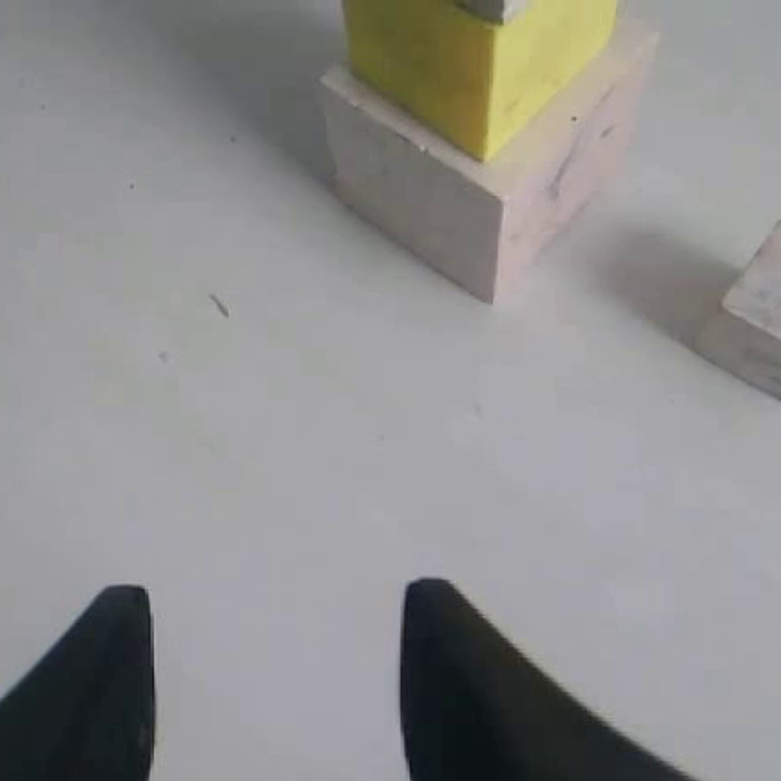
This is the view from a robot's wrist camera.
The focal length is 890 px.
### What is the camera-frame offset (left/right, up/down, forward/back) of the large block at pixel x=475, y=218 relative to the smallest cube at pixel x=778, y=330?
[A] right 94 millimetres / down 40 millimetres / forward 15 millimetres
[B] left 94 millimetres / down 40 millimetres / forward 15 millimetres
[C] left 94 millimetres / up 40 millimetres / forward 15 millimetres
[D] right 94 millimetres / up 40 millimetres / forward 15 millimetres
C

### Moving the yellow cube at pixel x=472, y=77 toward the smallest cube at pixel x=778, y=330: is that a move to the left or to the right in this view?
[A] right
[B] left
A

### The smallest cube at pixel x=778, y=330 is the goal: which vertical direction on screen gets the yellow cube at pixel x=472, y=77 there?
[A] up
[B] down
B

